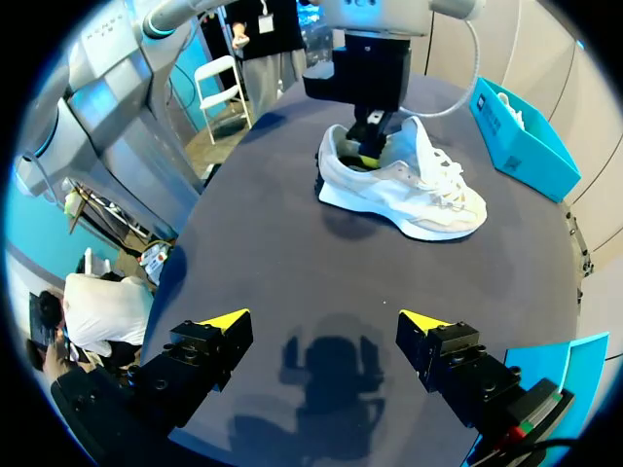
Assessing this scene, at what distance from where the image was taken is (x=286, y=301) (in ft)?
0.912

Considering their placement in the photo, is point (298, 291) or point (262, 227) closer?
point (298, 291)

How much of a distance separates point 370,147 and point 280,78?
1.306 metres

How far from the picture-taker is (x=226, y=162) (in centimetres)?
41.6

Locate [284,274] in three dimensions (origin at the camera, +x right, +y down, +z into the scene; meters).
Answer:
(-0.060, 0.053, 0.295)

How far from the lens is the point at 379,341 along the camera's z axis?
0.243 metres

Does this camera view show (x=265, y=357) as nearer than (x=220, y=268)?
Yes

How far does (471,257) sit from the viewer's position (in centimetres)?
27.7

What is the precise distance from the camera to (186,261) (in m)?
0.317

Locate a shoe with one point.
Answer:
(513, 112)

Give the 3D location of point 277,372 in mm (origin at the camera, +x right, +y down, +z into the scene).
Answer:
(-66, 184, 235)

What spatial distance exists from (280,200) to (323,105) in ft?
1.127

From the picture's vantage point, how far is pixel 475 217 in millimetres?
267

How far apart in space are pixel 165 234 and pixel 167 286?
0.529 m

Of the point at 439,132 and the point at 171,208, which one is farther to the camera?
the point at 171,208

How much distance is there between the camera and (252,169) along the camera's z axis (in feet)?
1.298

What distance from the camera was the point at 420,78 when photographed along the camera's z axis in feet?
1.927

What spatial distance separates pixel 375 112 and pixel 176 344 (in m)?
0.238
